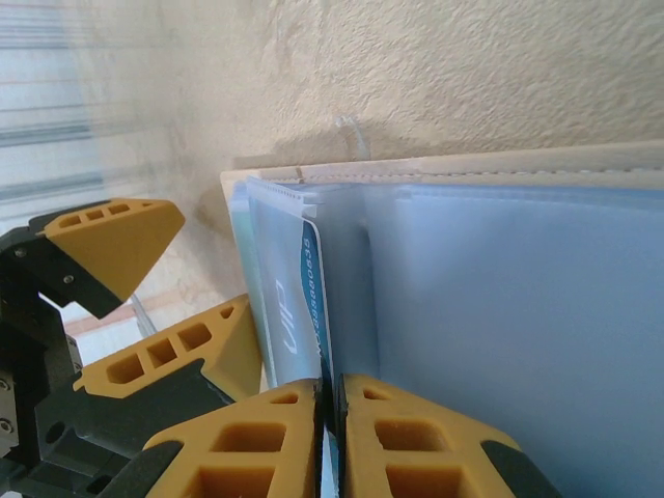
sensor-to-credit card at pixel column 311, row 296 distance (centimetres) = 9.3
point-to-point distance the credit card at pixel column 311, row 296–the surface at column 340, row 338 (centimetres) = 1.3
the surface at column 76, row 482 depth from viewpoint (centimetres) = 12.6
closer one (the surface at column 389, row 216, the surface at column 18, row 317) = surface at column 389, row 216
the surface at column 316, row 372 distance from viewpoint (centimetres) = 10.7
depth at the surface at column 395, row 125 (centimetres) = 8.4
the surface at column 126, row 251 vs the surface at column 340, row 338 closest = surface at column 340, row 338
